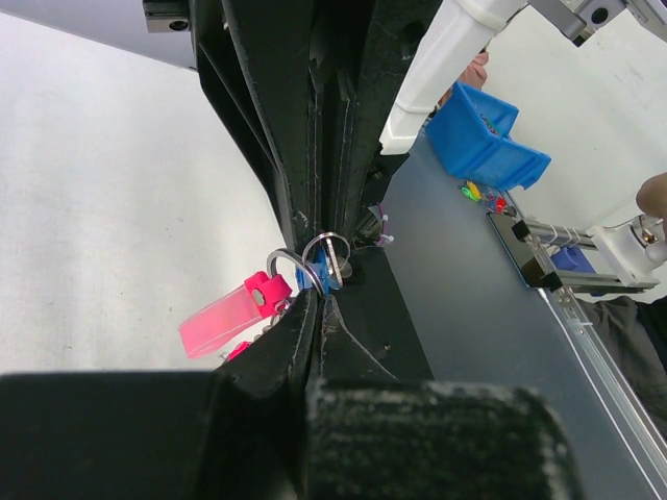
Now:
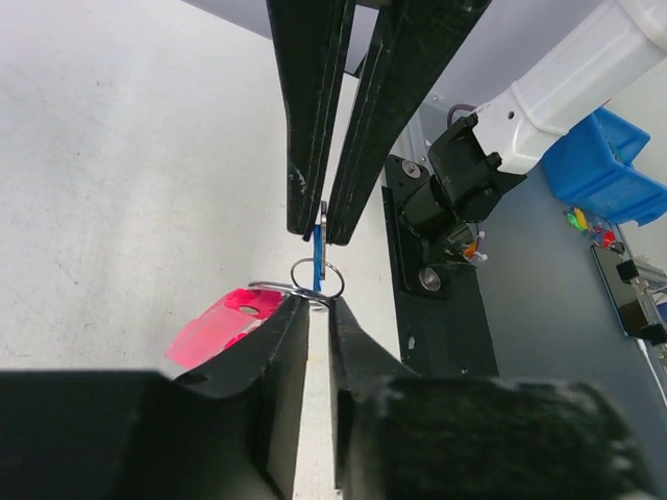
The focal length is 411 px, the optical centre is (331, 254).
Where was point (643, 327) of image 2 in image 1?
[541, 277]
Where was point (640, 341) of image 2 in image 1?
[540, 290]
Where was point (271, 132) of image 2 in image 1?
[159, 149]
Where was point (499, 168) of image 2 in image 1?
[382, 152]
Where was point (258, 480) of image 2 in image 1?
on the gripper
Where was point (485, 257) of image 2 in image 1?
[391, 238]
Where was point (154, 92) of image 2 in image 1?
[19, 121]
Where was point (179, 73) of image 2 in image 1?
[46, 99]
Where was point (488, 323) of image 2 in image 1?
[404, 299]
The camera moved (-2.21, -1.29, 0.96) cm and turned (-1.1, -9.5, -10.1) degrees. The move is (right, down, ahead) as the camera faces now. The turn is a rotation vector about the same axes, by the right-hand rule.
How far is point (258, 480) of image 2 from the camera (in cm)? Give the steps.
In image 1: it moves with the camera, so can't triangulate
Depth by eye ≈ 6.9 cm
